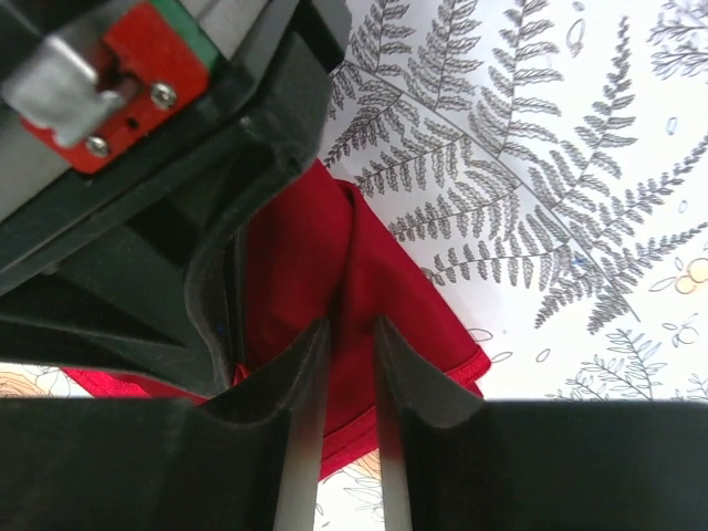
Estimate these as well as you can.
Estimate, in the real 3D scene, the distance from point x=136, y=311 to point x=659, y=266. 0.159 meters
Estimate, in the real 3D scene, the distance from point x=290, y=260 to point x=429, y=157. 0.056 meters
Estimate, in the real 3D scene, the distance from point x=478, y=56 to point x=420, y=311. 0.081 meters
